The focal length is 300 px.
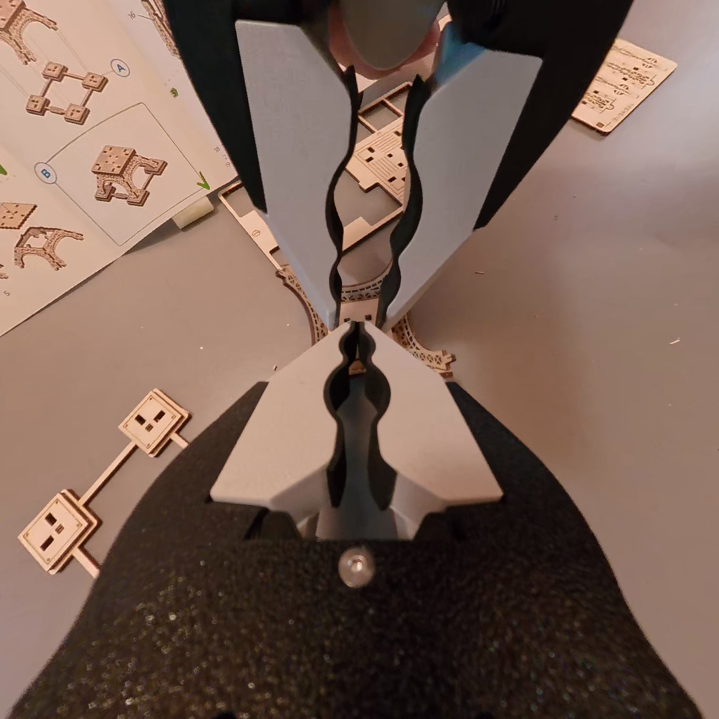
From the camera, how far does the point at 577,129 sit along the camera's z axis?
203 millimetres

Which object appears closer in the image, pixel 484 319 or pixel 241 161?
pixel 241 161

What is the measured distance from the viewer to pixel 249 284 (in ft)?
0.582

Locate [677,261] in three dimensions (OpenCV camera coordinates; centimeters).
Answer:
(17.7, -5.4, 16.7)

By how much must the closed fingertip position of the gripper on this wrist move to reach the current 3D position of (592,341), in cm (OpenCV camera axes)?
(12.0, 0.5, 0.3)

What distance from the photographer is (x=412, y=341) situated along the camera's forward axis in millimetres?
150

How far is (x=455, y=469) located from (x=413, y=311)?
0.110 meters

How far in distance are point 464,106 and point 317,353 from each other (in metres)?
0.081

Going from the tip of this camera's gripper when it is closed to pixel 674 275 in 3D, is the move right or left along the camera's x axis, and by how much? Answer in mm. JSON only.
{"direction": "right", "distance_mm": 172}

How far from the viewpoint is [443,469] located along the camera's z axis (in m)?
0.070

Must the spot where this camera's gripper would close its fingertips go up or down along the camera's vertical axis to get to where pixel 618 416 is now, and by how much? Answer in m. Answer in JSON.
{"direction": "down", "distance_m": 0.042}

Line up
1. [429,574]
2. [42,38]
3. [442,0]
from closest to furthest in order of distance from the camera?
[429,574] < [442,0] < [42,38]

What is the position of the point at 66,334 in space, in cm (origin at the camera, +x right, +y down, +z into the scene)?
(-16.7, -1.4, 17.2)

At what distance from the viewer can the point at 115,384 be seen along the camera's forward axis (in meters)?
0.161

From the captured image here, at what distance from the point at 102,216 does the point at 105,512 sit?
0.533ft

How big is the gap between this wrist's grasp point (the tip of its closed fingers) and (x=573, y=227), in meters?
0.144

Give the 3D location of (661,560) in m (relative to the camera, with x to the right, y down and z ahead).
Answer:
(0.124, 0.083, 0.124)

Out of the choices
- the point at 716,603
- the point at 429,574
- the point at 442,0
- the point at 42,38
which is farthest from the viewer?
the point at 42,38

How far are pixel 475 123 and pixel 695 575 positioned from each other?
187 millimetres

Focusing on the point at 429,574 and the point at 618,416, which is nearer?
the point at 429,574

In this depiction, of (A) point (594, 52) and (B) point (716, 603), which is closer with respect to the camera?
(A) point (594, 52)

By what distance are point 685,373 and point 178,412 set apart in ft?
0.819

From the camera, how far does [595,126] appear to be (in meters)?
0.200

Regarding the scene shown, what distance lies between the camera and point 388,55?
0.087 m

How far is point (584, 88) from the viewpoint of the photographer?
0.069 meters

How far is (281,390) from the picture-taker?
3.69 inches

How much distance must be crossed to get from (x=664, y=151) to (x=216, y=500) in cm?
30.7
